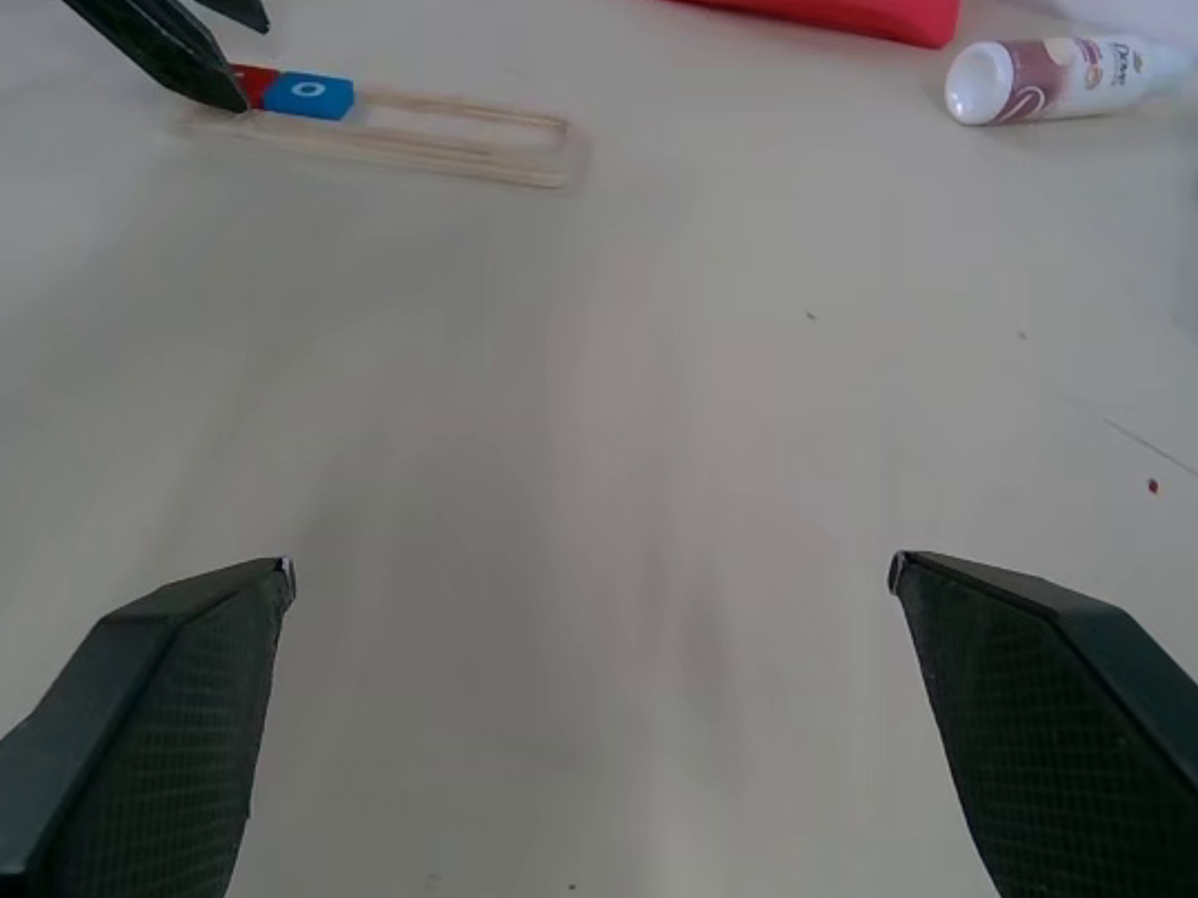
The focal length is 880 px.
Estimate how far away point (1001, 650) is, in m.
0.080
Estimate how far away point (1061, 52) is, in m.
0.433
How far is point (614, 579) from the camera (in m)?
0.221
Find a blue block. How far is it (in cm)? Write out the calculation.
Pixel: (303, 94)
Edges: (267, 89), (355, 102)
Span in pixels = √((355 − 267)² + (102 − 89)²) = 89 px
Physical span ≈ 3.6 cm
Depth = focal length × physical span / span in pixels = 880 × 3.6 / 89 = 35.6 cm
